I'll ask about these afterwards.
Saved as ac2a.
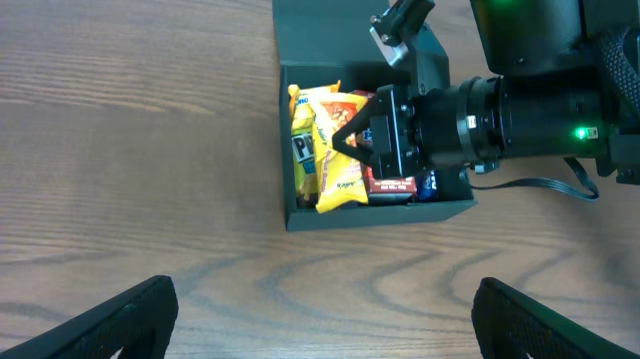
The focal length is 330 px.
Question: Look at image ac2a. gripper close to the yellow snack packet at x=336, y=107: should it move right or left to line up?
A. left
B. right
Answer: B

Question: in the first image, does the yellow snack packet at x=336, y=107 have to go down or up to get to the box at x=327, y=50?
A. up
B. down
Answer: A

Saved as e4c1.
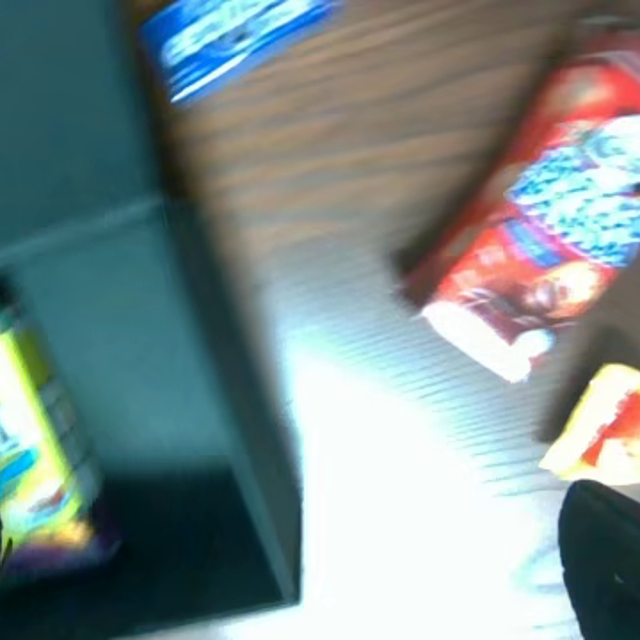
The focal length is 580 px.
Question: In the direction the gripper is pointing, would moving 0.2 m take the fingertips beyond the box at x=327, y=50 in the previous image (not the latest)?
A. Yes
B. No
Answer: B

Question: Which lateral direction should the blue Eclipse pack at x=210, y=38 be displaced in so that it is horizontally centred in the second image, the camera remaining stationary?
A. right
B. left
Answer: A

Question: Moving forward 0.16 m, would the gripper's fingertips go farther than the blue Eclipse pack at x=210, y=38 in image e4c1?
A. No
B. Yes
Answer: A

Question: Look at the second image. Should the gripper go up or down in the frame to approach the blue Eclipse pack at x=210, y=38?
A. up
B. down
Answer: A

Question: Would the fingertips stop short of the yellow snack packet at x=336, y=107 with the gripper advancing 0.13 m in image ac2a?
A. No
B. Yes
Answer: B

